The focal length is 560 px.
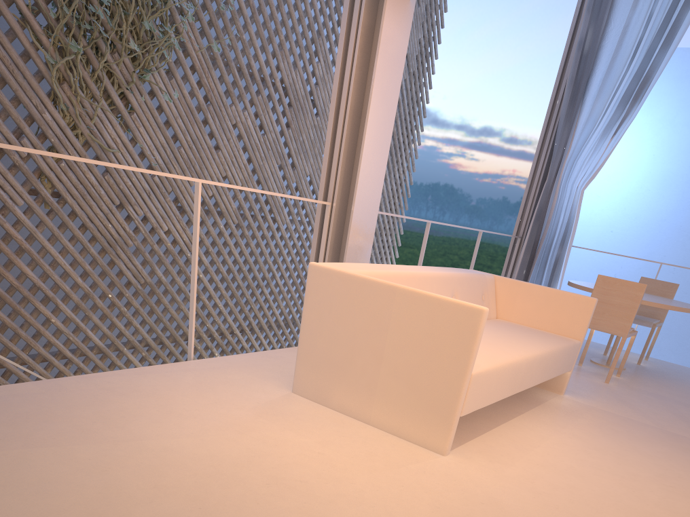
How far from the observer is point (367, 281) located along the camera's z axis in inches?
55.7

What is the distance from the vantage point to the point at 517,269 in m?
3.50

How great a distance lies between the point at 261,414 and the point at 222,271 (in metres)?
2.65

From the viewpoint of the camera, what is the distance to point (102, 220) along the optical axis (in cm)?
309

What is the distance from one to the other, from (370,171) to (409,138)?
3913 mm

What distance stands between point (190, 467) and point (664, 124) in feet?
31.1

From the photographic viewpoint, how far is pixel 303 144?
449cm

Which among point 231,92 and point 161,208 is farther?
point 231,92

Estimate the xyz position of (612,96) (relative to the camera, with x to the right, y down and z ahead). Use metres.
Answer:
(1.39, -0.77, 3.44)

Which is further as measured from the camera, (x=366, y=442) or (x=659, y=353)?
(x=659, y=353)

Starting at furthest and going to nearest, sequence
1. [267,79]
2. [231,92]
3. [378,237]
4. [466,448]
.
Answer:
[378,237]
[267,79]
[231,92]
[466,448]

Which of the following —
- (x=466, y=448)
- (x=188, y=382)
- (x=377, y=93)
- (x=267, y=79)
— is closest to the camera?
(x=466, y=448)

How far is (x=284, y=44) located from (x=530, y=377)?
122 inches

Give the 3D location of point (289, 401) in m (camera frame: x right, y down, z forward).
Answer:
(-0.15, 0.36, 1.47)

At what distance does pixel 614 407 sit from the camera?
199cm

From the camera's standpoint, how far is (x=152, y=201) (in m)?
3.37

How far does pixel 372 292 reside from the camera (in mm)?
1403

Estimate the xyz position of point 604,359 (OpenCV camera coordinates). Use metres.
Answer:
(1.32, 0.48, 2.87)

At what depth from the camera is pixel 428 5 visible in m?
5.72

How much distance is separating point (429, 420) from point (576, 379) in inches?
51.6

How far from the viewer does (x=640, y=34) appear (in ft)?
11.2

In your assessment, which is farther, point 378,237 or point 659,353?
point 659,353

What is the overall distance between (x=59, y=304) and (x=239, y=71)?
6.04ft
